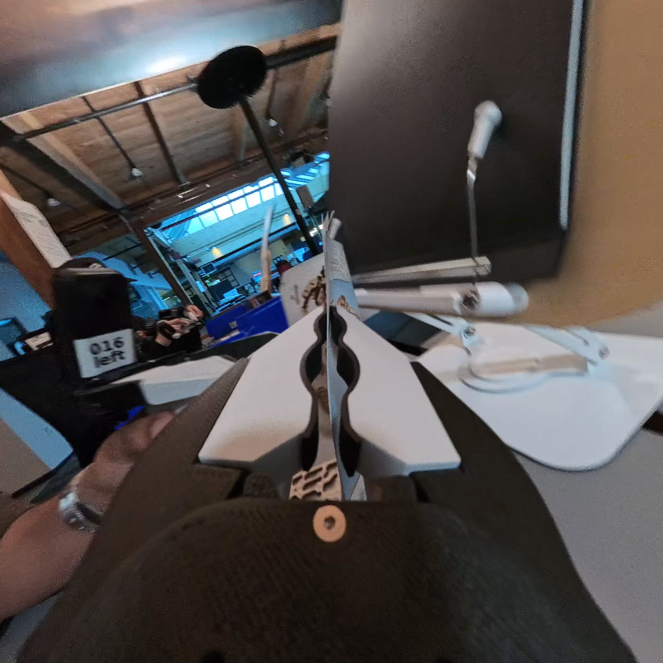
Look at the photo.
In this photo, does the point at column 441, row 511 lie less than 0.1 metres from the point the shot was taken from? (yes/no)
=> yes
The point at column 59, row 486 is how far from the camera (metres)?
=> I'd estimate 2.76 metres.
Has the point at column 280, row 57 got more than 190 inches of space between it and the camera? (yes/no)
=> no
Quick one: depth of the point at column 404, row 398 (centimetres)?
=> Looks like 8 centimetres.
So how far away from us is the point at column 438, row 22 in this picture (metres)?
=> The depth is 0.17 metres.
